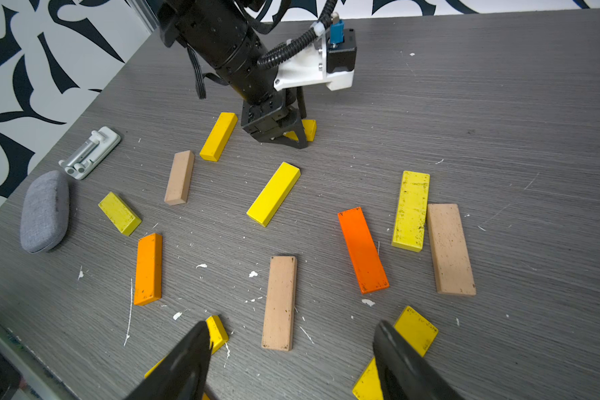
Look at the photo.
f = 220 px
The lateral move that lines the hand up with the speckled yellow block @ (413, 193) is 0.13 m to the right.
Along where the gripper points, the separation between its tips and the lime-yellow block @ (268, 201) is 0.21 m.
In this image, the orange block @ (369, 268) sits on the gripper's right.
To line the gripper up with the lime-yellow block @ (268, 201), it needs to move 0.04 m to the left.
The range from the camera to the speckled yellow block @ (413, 193) is 0.26 m.
